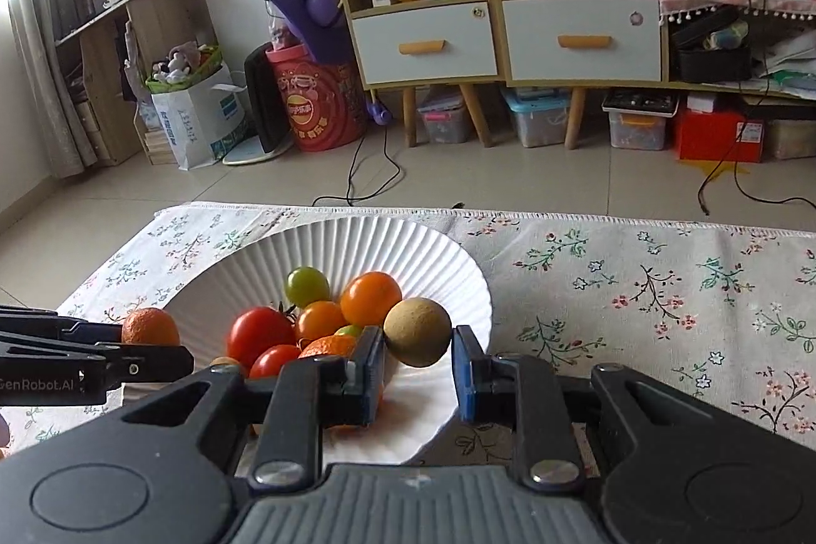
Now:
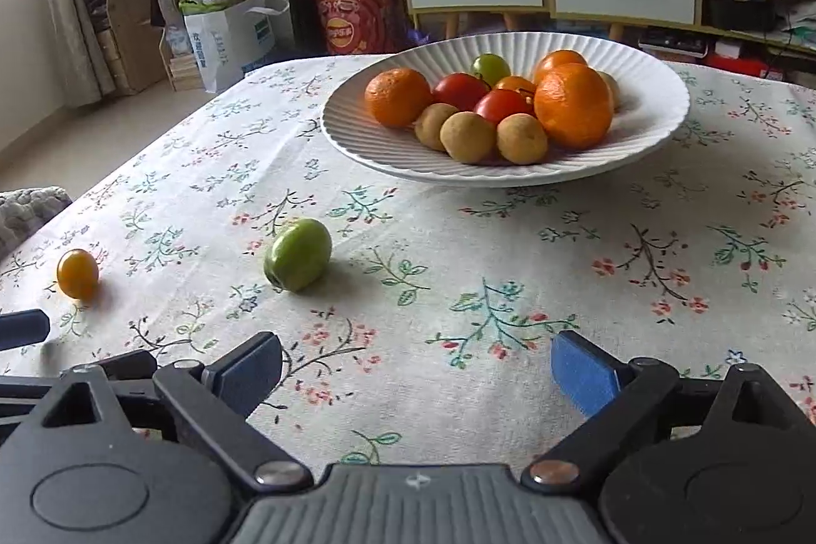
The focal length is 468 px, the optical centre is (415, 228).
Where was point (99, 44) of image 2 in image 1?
[79, 117]
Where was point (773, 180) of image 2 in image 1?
hidden
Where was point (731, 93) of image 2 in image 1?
[627, 263]
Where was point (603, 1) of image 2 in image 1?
[561, 65]
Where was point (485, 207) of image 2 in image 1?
hidden
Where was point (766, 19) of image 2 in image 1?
[742, 66]
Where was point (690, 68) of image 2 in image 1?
[583, 225]
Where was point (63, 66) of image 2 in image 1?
[46, 138]
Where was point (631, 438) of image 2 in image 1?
on the gripper
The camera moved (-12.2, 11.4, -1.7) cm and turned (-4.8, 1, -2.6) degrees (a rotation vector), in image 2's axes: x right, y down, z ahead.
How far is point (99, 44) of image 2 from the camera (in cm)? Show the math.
Same point in image 1: (79, 117)
Lens distortion: too large to triangulate
Depth: about 171.2 cm
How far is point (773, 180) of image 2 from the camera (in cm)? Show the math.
Same point in image 1: hidden, so can't triangulate
Depth: about 21.6 cm
